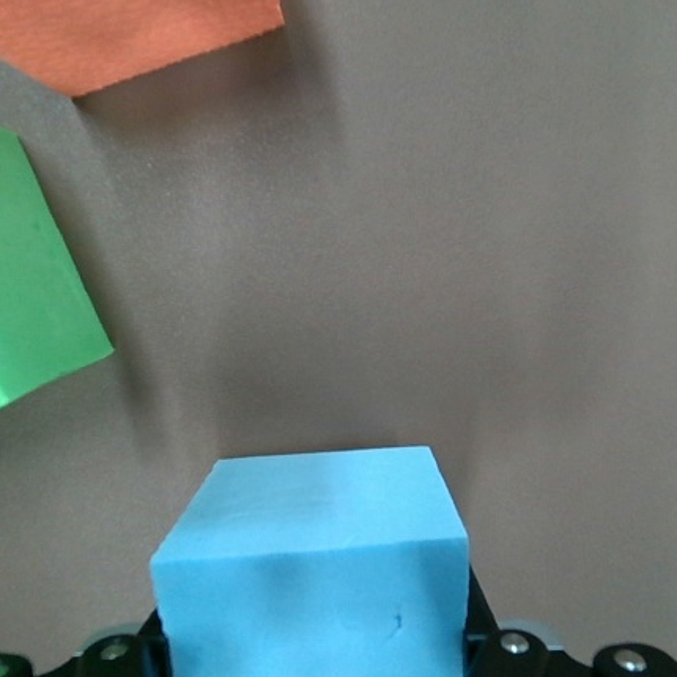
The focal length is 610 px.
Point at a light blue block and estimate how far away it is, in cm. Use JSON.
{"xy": [310, 570], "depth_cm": 11.3}
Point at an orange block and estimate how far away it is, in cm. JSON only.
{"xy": [84, 36], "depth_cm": 12.5}
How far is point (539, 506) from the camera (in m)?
0.19
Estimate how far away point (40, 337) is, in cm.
13.1
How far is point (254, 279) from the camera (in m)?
0.17
